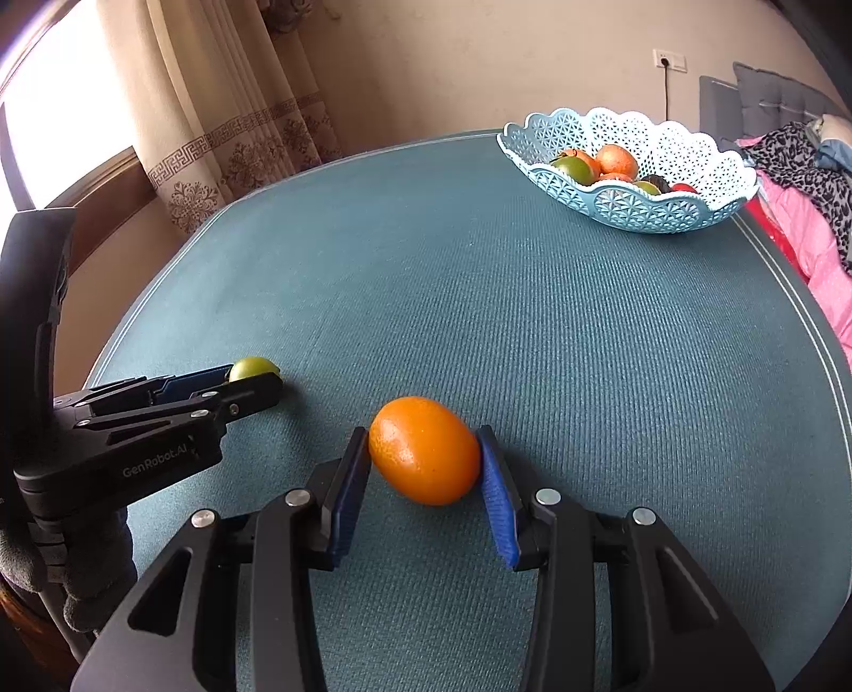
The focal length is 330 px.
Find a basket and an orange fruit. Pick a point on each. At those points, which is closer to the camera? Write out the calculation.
Basket: at (666, 150), depth ≈ 20.9 cm
Orange fruit: at (424, 450), depth ≈ 10.1 cm
Depths: 10.1 < 20.9
Answer: orange fruit
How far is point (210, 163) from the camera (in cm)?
55.8
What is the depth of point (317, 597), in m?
0.103
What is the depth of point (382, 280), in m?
0.222
